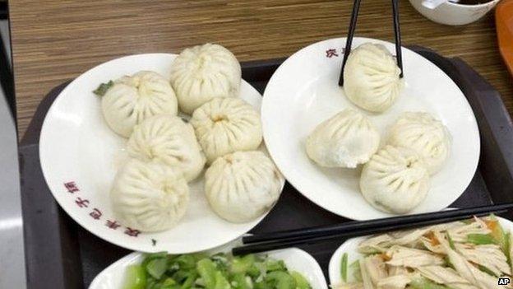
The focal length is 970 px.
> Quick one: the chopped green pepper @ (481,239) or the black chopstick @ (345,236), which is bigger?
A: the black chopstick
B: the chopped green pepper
A
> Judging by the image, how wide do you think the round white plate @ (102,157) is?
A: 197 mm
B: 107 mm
A
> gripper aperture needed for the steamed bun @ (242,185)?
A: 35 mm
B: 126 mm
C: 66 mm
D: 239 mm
C
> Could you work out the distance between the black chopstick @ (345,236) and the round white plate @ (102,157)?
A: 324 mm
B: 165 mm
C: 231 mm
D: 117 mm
C
